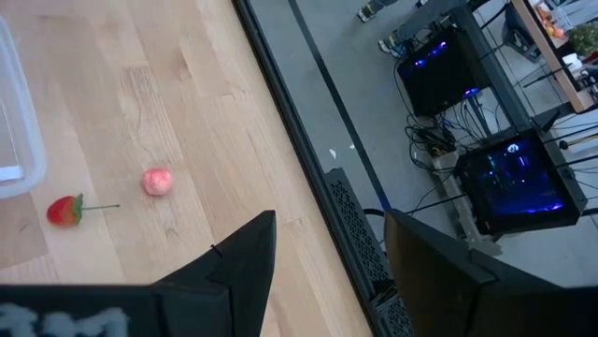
### Would the part of the container at (23, 165) survive a crop that discards the right half of the image?
yes

### If this photo were printed on thin paper and viewed from the front, which side would the container at (23, 165) be on, left or right?
left

